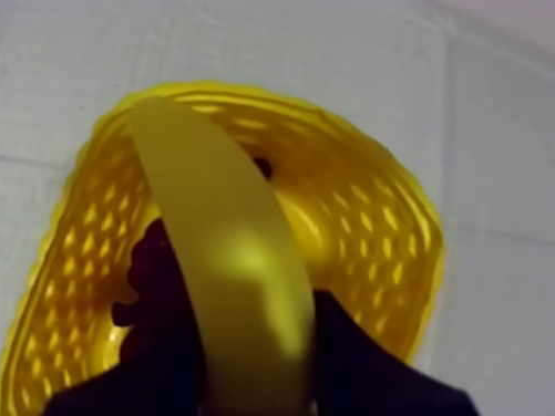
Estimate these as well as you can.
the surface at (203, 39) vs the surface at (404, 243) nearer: the surface at (404, 243)
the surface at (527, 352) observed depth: 32.2 cm
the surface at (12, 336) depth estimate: 15.6 cm
